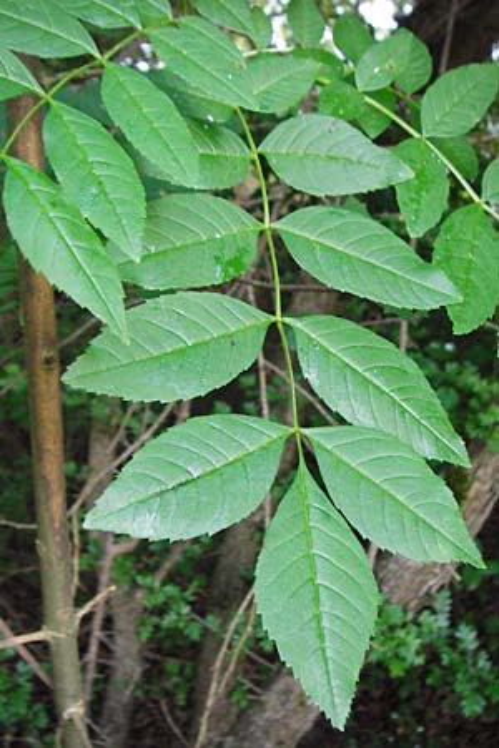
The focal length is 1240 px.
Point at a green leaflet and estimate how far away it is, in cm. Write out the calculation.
Pixel: (315, 597)
Opposite edges: (301, 464), (338, 727)
Apparent size = sqrt((338 - 301)^2 + (727 - 464)^2) = 266 px
Real size: about 9.0 cm
Depth = focal length * real size / apparent size = 1240 * 9.0 / 266 = 42.0 cm
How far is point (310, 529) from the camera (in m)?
0.434
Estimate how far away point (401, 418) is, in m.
0.456
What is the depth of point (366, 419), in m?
0.455
